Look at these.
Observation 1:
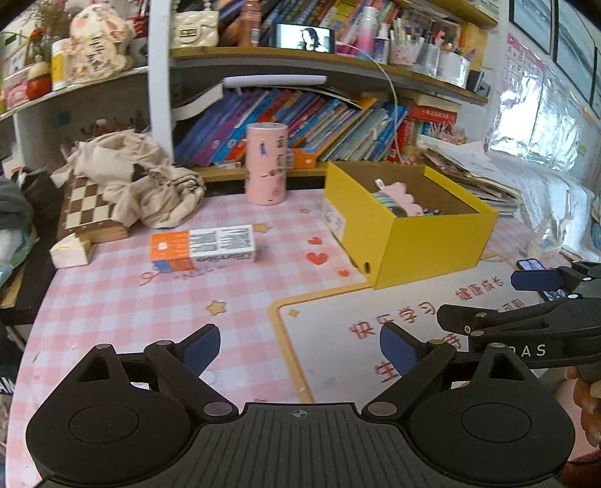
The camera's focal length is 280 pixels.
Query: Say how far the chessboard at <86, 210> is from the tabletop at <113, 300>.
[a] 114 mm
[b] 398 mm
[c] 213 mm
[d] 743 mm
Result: [c]
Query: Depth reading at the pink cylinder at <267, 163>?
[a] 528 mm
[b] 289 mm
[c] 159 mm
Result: [a]
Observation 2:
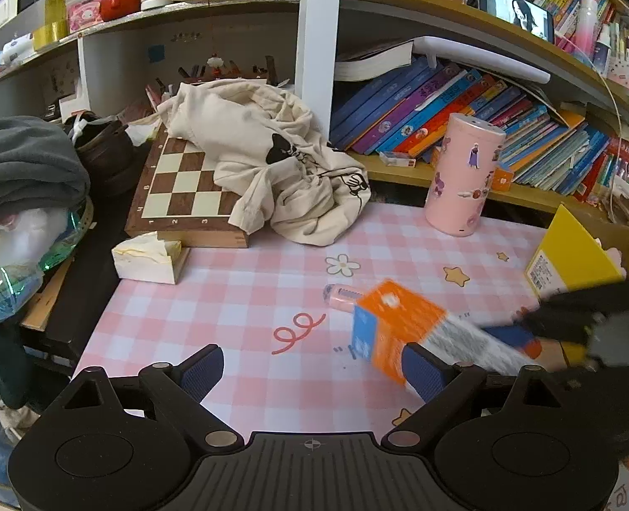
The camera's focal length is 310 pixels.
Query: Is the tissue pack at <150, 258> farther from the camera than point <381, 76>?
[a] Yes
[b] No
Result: [b]
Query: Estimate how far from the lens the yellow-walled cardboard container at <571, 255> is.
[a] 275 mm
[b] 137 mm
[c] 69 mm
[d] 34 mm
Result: [a]
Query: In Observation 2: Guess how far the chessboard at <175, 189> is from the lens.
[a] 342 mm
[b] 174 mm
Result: [a]
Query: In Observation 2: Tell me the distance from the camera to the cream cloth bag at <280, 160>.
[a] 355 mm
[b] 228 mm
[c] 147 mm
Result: [a]
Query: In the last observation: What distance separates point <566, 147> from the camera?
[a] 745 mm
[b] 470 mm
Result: [b]
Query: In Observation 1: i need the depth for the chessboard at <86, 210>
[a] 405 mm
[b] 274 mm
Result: [a]
